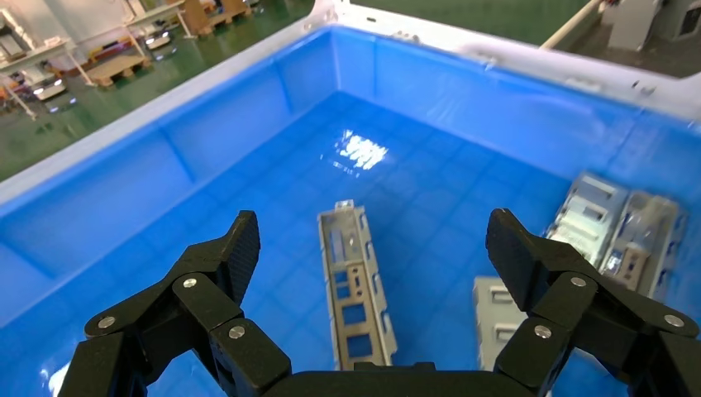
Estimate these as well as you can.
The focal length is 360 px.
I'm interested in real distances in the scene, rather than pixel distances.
The vector from the point at column 68, row 35 to the point at column 575, row 231 has a length of 469.5 cm.
Of the point at column 503, row 303 and the point at column 520, row 66, the more distant from the viewpoint is the point at column 520, row 66.
The distance from the point at column 560, row 131 to the point at column 520, row 66 is 17.4 cm.
The point at column 229, row 20 lies at roughly 422.4 cm from the camera.
